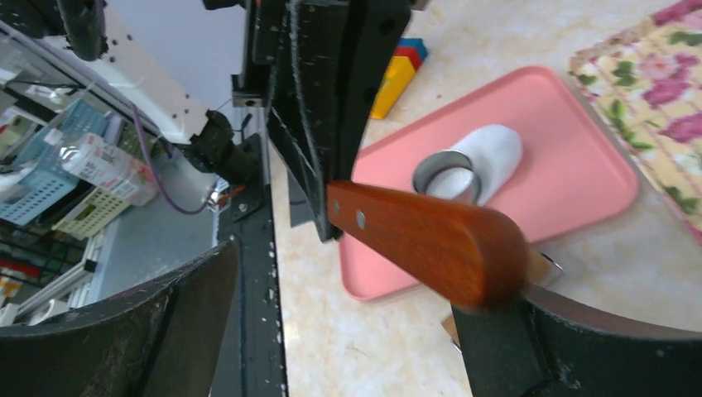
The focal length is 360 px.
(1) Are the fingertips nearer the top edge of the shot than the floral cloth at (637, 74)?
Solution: No.
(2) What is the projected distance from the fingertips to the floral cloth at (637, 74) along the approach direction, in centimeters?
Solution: The floral cloth at (637, 74): 25.2 centimeters.
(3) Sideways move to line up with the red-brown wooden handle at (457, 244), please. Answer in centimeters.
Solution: Estimate: 2.8 centimeters right.
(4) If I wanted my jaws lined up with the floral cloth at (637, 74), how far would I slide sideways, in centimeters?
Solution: I'd say 29.7 centimeters right.
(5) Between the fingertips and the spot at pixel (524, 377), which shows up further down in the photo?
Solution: In the photo, the spot at pixel (524, 377) appears further down.
